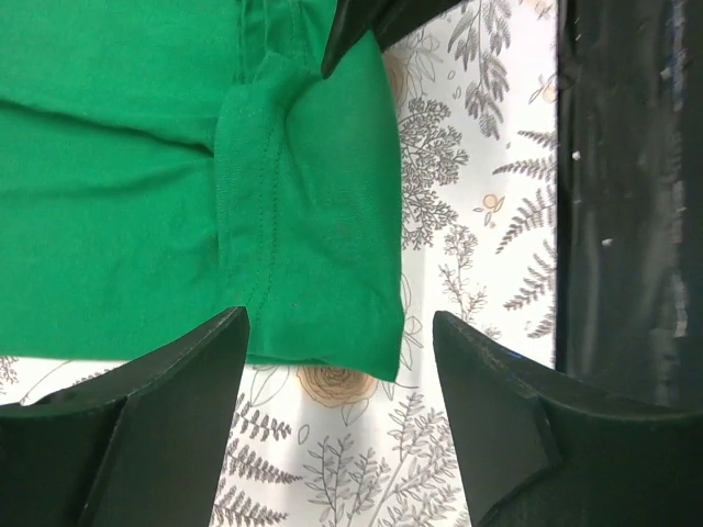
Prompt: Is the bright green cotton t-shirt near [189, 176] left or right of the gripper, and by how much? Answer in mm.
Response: Probably 70 millimeters left.

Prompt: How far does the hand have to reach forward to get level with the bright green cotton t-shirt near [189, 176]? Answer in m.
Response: About 0.078 meters along the axis.

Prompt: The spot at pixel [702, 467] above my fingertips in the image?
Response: No.

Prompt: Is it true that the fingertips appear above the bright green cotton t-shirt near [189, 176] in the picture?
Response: No.

